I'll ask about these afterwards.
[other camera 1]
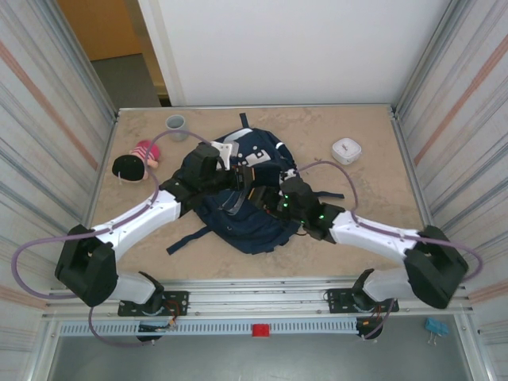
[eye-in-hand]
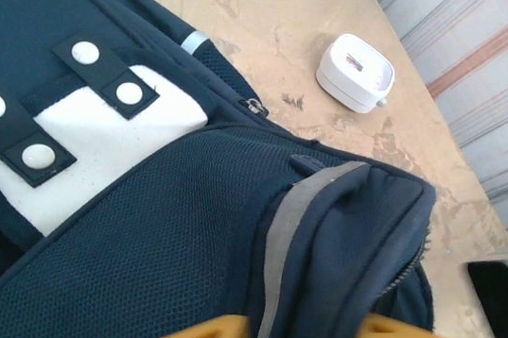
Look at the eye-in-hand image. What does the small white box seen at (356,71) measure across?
Best guess: 93mm.
